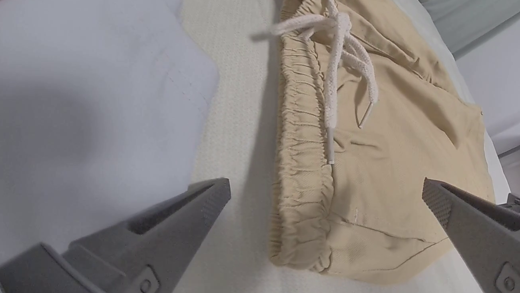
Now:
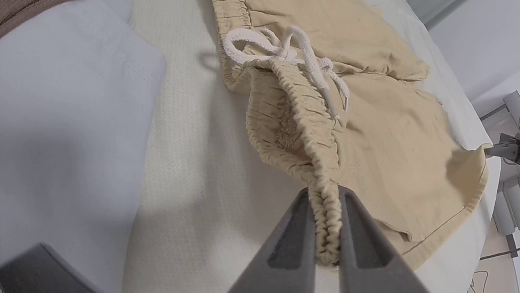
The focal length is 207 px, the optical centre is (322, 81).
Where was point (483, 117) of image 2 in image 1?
[501, 155]
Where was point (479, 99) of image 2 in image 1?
[499, 136]
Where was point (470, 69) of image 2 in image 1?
[492, 105]
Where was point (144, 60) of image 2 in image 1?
[195, 73]
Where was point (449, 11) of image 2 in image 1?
[477, 44]
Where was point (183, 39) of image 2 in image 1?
[241, 49]
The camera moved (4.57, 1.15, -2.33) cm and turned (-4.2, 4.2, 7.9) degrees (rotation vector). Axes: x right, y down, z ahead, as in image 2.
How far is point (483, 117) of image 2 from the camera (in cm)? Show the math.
Match in image 1: (501, 155)
Lens distortion: too large to triangulate
Estimated depth: about 193.1 cm
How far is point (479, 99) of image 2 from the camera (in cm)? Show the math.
Match in image 1: (499, 136)
Lens distortion: too large to triangulate
Estimated depth: about 200.9 cm
